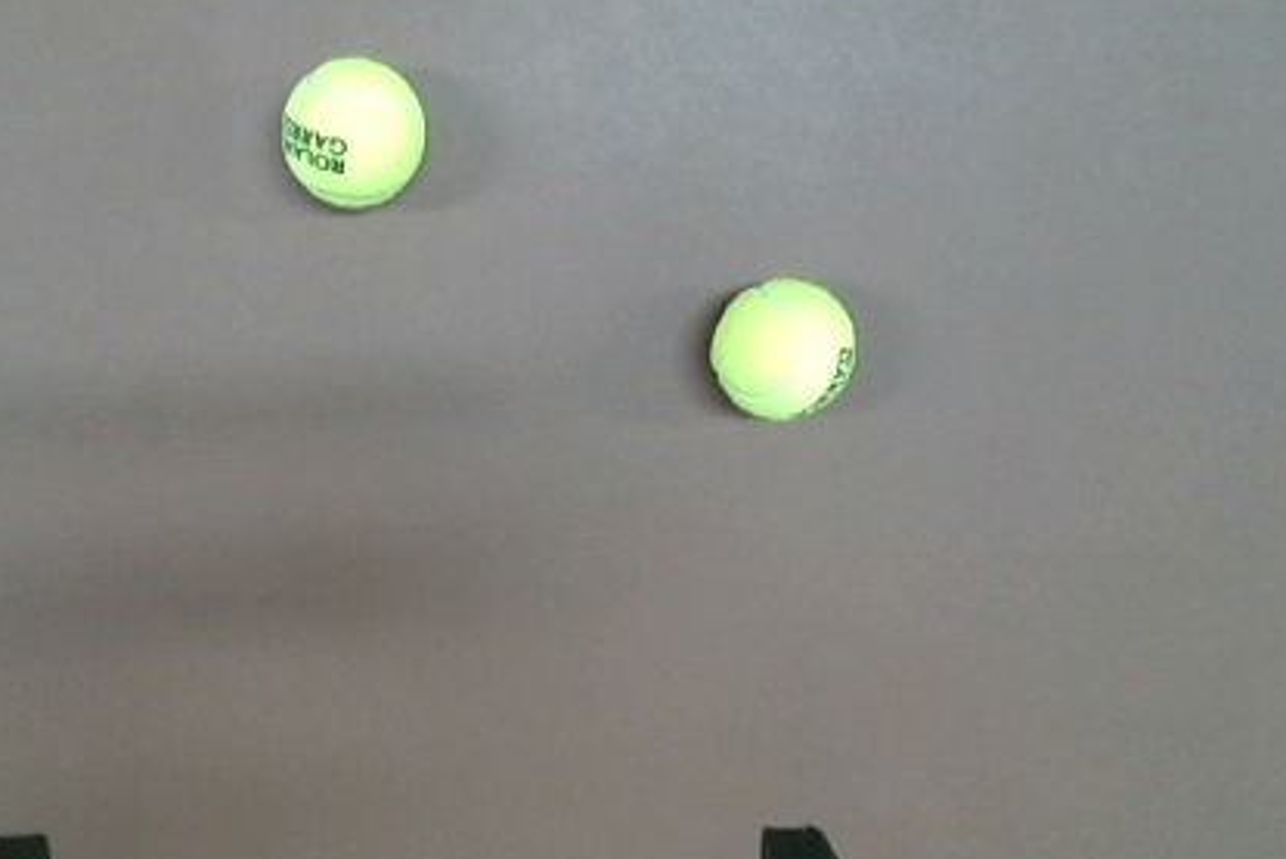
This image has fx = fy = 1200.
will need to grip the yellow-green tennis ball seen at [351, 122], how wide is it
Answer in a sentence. That'd be about 6.4 centimeters.
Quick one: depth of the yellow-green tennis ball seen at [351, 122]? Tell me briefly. Around 54.0 centimeters.
